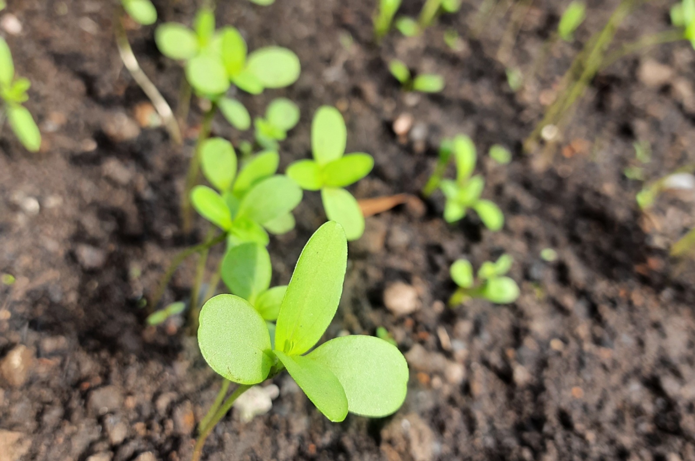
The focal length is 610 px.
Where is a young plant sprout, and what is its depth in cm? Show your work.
Position in the image: (333, 171)
Opposite edges: (319, 108), (349, 239)
Size in the image = sqrt((349 - 319)^2 + (239 - 108)^2) = 134 px
Real size: about 2.6 cm
Depth = focal length * real size / size in the image = 610 * 2.6 / 134 = 11.8 cm
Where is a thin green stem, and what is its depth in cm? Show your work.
Position in the image: (194, 170)
Opposite edges: (183, 231), (211, 103)
Size in the image = sqrt((211 - 183)^2 + (231 - 103)^2) = 131 px
Real size: about 3.1 cm
Depth = focal length * real size / size in the image = 610 * 3.1 / 131 = 14.4 cm
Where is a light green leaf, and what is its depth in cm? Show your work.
Position in the image: (312, 291)
Opposite edges: (290, 354), (336, 223)
Size in the image = sqrt((336 - 290)^2 + (354 - 223)^2) = 139 px
Real size: about 2.0 cm
Depth = focal length * real size / size in the image = 610 * 2.0 / 139 = 8.8 cm
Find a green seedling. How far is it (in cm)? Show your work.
Position in the image: (226, 63)
Opposite edges: (155, 33), (287, 85)
Size in the image = sqrt((287 - 155)^2 + (85 - 33)^2) = 142 px
Real size: about 3.1 cm
Depth = focal length * real size / size in the image = 610 * 3.1 / 142 = 13.3 cm
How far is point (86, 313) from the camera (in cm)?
12.8
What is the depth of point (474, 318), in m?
0.149
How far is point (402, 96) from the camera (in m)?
0.194
